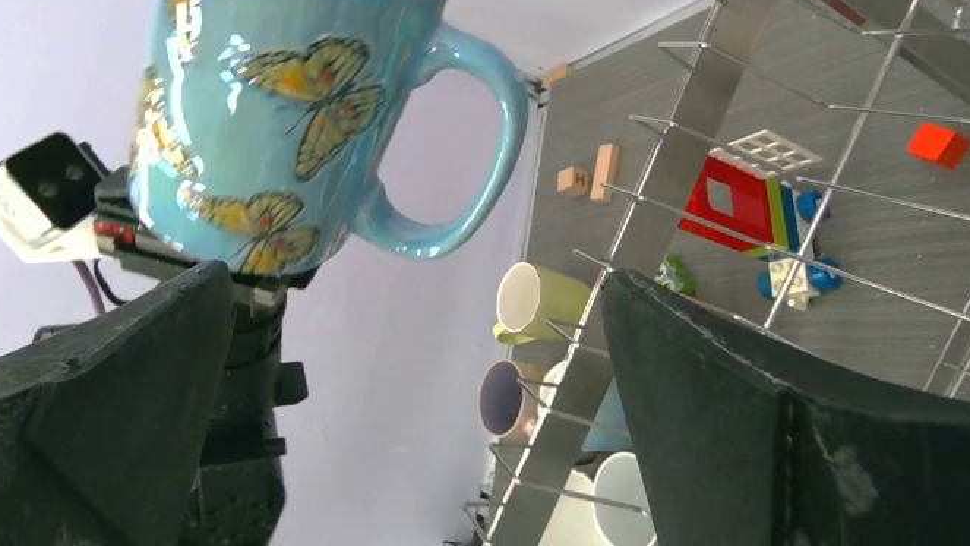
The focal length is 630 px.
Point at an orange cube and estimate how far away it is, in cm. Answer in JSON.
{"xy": [938, 144], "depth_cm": 48.1}
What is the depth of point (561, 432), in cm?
26.9
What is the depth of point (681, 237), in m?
0.70
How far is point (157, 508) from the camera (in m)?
0.11
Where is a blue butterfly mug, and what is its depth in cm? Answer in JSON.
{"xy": [300, 37], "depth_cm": 16.8}
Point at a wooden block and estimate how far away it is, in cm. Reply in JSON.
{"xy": [606, 158], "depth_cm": 83.3}
